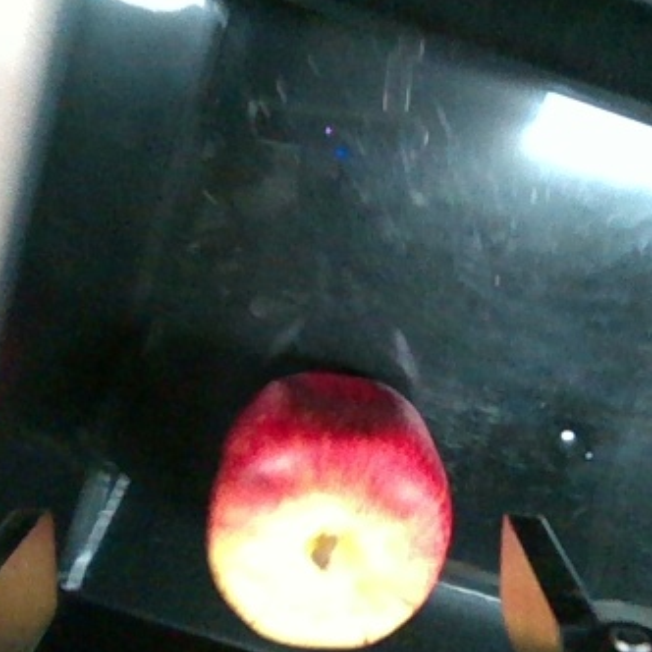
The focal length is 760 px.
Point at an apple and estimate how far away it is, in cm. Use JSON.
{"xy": [330, 495], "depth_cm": 18.6}
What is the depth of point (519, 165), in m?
0.24
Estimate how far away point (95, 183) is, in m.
0.18
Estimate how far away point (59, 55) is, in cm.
13.7
